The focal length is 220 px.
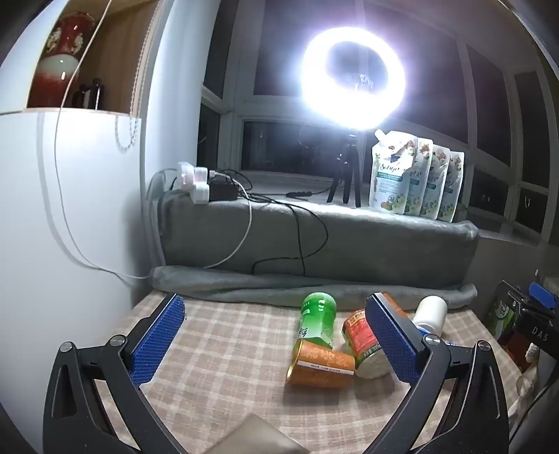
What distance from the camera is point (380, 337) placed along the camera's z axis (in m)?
0.082

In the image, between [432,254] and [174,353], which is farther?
[432,254]

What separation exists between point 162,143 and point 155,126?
0.053m

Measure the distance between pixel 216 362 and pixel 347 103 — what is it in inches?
22.67

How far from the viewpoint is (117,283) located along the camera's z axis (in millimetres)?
354

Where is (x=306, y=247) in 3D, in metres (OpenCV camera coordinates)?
(0.060, 0.029, 0.425)

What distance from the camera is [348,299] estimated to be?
0.409 meters

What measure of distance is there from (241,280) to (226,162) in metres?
0.816

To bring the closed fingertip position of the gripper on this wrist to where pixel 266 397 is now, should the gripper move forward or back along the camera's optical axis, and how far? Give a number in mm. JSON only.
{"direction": "forward", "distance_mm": 95}

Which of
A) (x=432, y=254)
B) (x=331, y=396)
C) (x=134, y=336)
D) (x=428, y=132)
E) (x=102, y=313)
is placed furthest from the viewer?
(x=428, y=132)

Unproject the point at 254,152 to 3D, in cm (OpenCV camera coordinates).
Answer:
(-11.9, -44.0, 113.0)

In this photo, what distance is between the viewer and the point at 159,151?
45.7 cm

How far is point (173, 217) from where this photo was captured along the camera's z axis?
431 millimetres

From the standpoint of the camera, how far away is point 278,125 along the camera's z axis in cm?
106.4

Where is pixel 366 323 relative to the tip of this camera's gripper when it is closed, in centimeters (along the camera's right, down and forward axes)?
(13.5, 10.2, 14.9)

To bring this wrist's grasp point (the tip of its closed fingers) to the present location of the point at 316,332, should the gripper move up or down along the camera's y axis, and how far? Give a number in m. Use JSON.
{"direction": "down", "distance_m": 0.110}

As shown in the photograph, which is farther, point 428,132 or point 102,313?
point 428,132

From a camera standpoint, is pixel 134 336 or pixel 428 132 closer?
pixel 134 336

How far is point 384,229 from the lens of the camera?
15.93 inches

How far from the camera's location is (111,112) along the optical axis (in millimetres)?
276

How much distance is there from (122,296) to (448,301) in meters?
0.754

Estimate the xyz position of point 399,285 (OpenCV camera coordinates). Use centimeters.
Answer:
(29.2, 12.7, 43.8)

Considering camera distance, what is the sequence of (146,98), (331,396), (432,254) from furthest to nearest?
(432,254)
(146,98)
(331,396)

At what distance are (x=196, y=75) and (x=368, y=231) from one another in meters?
0.693

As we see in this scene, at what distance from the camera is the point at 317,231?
41.5 cm

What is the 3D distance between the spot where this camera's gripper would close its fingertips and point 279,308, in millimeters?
311

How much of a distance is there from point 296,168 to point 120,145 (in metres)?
0.945
